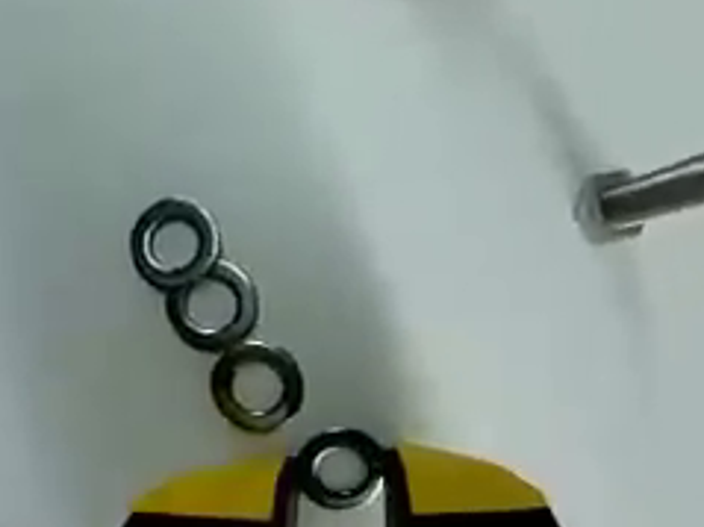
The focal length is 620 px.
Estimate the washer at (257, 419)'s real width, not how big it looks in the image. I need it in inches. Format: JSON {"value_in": 0.8}
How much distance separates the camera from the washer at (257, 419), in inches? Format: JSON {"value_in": 4.9}
